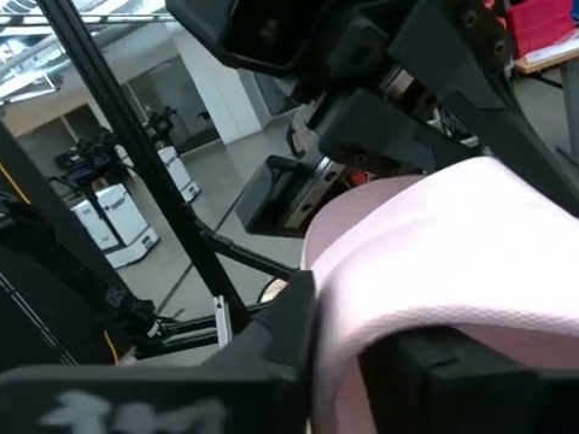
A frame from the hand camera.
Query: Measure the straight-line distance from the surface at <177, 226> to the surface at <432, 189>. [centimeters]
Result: 59.5
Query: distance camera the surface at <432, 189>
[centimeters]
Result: 11.2
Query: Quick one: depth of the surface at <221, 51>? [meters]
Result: 0.131
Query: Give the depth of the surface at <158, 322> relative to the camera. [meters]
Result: 0.812
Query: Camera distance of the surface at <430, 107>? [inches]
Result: 5.9
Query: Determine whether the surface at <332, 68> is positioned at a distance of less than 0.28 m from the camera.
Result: Yes.
